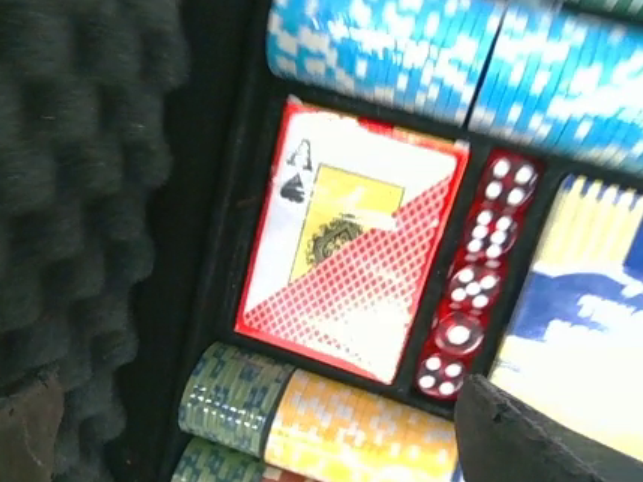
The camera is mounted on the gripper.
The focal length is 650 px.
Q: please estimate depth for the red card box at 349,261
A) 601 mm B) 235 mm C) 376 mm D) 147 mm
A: B
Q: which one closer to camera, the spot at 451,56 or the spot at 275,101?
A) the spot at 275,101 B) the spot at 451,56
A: B
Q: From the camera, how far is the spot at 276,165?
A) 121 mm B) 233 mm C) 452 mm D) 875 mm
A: B
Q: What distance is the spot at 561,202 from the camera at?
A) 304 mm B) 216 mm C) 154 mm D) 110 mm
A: B
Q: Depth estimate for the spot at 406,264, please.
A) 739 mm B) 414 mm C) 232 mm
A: C
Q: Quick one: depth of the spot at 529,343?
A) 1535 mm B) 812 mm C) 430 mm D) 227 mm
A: D
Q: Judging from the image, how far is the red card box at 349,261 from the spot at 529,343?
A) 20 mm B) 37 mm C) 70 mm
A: C
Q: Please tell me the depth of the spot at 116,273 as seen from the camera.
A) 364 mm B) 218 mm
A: B
